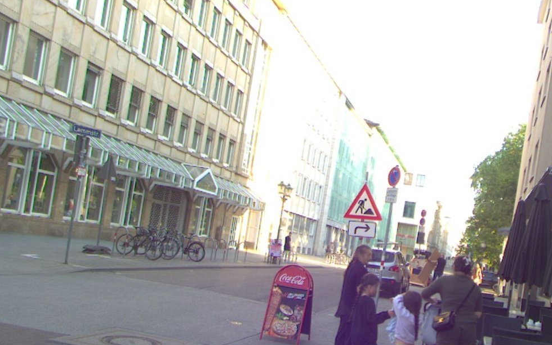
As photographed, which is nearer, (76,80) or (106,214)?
(76,80)

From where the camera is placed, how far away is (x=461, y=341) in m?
5.17

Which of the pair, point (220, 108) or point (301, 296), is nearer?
point (301, 296)

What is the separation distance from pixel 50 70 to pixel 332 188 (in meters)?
41.1

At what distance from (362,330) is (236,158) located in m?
31.2

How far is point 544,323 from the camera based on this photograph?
7.69 m

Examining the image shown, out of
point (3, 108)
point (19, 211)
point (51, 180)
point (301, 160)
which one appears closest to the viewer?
point (3, 108)

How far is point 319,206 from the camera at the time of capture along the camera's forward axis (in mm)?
55523

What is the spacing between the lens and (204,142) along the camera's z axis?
32.2 meters

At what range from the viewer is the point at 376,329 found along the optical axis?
534 cm

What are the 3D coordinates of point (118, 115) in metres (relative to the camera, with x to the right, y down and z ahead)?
(-6.62, -2.23, 25.11)

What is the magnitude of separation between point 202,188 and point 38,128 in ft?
35.2

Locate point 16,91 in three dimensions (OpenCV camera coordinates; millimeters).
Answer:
(-8462, -2472, 19896)

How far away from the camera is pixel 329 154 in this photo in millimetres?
56274

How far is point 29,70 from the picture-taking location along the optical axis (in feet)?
77.3

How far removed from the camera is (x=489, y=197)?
56830 mm

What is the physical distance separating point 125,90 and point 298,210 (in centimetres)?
2594

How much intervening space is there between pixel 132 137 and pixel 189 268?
9502 millimetres

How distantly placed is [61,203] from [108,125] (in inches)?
157

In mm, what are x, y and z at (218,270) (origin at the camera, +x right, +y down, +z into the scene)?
(-1985, 3342, 19638)

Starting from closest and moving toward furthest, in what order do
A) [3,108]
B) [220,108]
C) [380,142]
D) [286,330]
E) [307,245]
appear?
[286,330] < [3,108] < [220,108] < [307,245] < [380,142]

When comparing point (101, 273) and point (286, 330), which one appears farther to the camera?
point (101, 273)

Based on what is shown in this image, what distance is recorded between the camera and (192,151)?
31.5m
